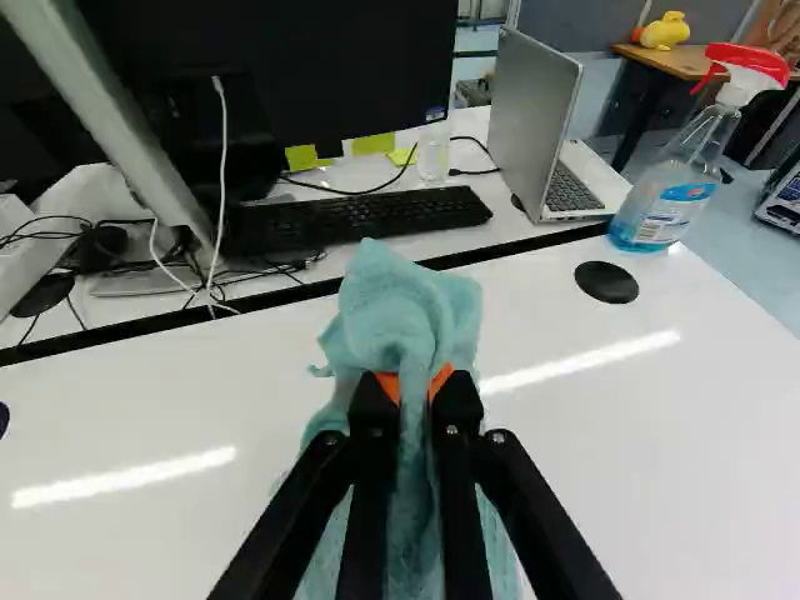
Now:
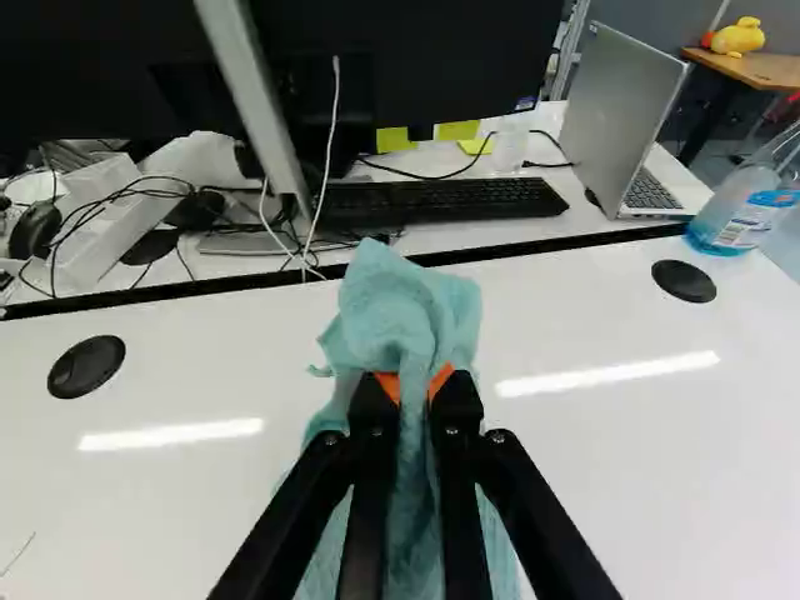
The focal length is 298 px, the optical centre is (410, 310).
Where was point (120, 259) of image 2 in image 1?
[11, 311]
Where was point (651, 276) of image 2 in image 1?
[575, 280]
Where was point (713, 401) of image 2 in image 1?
[636, 408]
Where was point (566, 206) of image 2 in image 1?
[490, 214]
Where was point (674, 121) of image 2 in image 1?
[614, 115]
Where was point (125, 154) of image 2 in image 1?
[13, 195]
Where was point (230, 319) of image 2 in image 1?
[123, 371]
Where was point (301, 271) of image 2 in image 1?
[208, 308]
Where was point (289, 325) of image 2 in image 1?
[189, 372]
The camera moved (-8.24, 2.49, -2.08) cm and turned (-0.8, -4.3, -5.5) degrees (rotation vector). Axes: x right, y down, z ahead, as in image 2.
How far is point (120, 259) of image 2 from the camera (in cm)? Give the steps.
Same point in image 1: (11, 311)
Lens distortion: too large to triangulate
Depth ~ 47.1 cm
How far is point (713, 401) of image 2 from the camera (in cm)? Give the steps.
Same point in image 1: (636, 408)
Lens distortion: too large to triangulate
Depth ~ 33.4 cm
